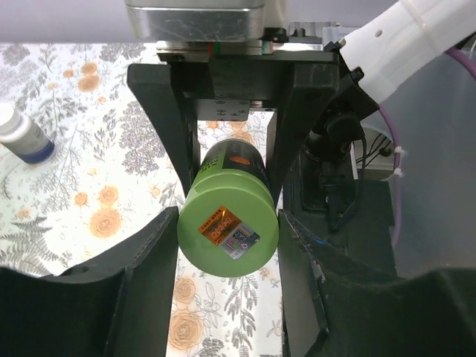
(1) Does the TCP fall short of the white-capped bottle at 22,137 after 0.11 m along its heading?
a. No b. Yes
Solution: b.
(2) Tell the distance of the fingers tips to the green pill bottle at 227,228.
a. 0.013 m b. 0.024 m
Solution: a.
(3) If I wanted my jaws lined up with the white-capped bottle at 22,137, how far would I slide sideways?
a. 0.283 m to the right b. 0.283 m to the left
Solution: b.
